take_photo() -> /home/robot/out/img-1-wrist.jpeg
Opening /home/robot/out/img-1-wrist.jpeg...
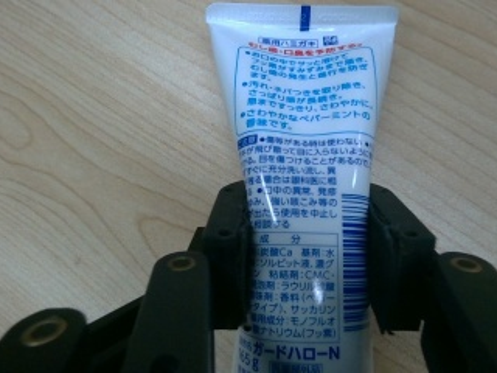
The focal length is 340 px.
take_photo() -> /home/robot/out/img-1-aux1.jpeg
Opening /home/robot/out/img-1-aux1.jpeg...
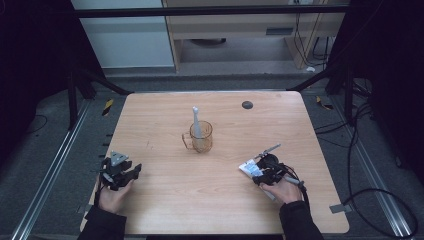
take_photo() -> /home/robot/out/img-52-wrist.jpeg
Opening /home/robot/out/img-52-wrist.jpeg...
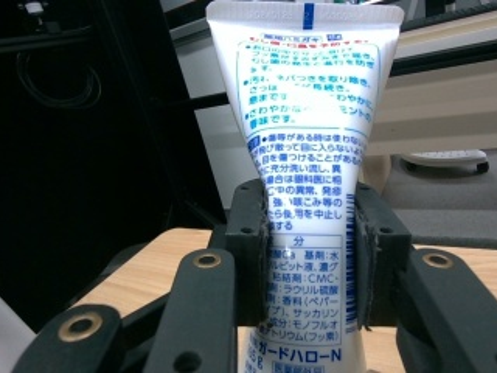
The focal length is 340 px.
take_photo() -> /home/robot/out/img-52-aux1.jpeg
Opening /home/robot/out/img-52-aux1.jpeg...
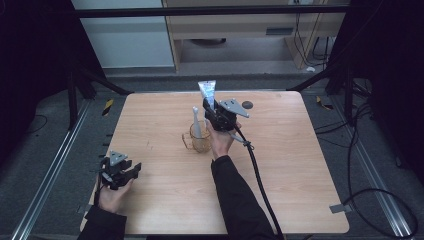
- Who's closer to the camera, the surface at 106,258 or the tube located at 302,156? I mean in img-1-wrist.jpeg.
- the tube located at 302,156
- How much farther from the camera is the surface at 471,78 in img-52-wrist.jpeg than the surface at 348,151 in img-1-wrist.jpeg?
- 97.9 cm
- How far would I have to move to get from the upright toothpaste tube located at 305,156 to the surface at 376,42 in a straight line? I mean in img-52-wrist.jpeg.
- about 3.8 cm
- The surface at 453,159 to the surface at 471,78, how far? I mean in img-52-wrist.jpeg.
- about 70.5 cm
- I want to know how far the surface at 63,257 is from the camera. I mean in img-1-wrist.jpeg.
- about 12.7 cm
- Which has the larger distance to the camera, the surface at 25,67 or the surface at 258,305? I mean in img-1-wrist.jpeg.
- the surface at 25,67
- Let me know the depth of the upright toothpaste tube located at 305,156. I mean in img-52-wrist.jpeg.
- about 8.9 cm
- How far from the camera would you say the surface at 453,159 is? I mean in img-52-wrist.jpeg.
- about 165.2 cm
